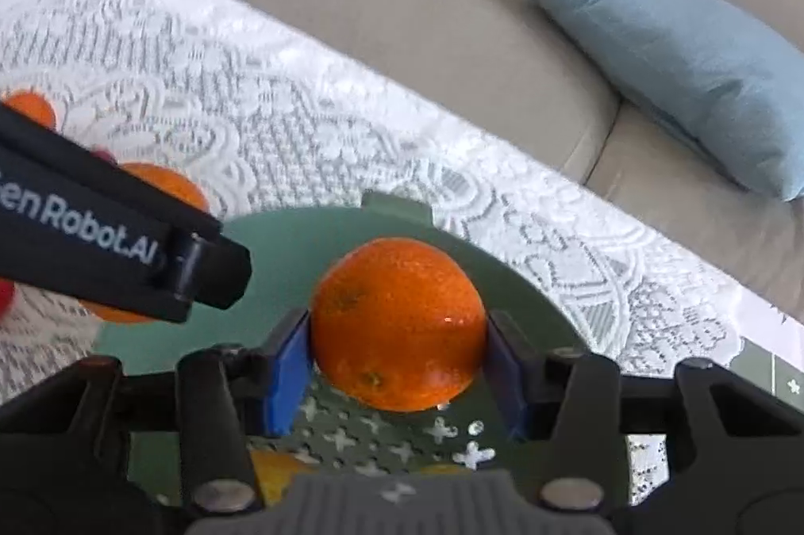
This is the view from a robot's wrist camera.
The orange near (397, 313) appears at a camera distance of five inches.
